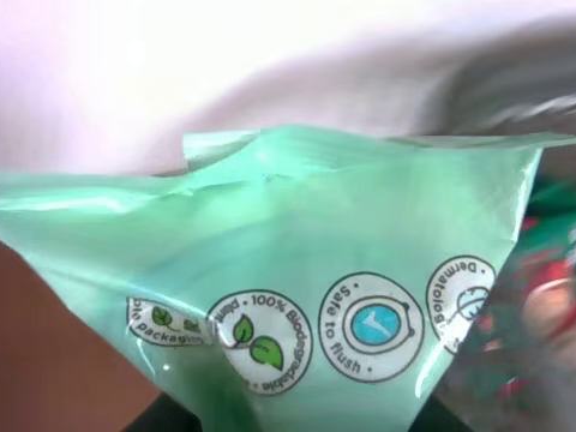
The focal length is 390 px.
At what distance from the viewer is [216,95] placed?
0.350 m

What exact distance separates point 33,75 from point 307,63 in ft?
0.689

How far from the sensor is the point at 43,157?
0.367 m

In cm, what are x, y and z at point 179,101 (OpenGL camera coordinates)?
(-9.5, 10.1, -34.5)

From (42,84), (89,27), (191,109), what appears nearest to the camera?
(89,27)

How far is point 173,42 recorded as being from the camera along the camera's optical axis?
11.25 inches

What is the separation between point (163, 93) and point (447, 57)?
266 mm

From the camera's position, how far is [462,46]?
1.191 feet

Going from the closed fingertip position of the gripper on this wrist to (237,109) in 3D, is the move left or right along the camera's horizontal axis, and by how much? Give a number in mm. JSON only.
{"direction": "left", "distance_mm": 50}

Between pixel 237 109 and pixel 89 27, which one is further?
pixel 237 109

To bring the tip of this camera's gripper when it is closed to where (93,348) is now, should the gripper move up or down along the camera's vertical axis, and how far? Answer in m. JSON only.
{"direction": "down", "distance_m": 0.111}

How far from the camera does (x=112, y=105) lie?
12.91 inches

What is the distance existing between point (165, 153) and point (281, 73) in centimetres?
15.0

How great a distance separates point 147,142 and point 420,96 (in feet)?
0.951

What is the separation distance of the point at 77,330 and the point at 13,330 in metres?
0.068

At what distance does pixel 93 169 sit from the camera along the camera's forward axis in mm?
401

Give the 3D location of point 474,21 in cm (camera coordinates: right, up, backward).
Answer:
(16.6, 17.3, -33.9)

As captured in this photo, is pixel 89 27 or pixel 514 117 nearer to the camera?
pixel 89 27

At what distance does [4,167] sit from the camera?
0.365 metres

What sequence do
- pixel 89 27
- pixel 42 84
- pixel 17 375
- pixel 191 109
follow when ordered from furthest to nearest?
pixel 17 375 → pixel 191 109 → pixel 42 84 → pixel 89 27

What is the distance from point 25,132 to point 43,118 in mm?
26

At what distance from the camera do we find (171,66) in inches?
12.06

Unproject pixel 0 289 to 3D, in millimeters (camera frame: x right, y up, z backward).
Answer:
(-328, -84, -450)

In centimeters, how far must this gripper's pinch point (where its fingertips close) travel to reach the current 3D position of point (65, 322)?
43.4

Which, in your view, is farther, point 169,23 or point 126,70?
point 126,70

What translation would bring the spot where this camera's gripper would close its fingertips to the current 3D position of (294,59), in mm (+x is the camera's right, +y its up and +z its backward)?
(4, 168, -238)

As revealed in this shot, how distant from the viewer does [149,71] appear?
305 millimetres
